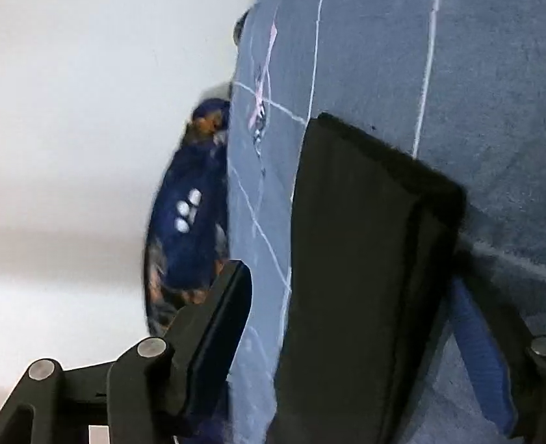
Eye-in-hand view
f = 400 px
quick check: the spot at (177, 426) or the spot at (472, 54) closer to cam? the spot at (177, 426)
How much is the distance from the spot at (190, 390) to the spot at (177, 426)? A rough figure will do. about 8 mm
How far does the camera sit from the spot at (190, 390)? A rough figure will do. about 77 mm
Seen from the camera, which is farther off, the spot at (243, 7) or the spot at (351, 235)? the spot at (243, 7)
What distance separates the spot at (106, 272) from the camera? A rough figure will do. about 791 mm
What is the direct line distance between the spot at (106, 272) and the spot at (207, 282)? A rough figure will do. about 284 mm
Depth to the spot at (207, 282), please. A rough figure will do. about 646 mm
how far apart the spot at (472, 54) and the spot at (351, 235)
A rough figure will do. about 87 mm
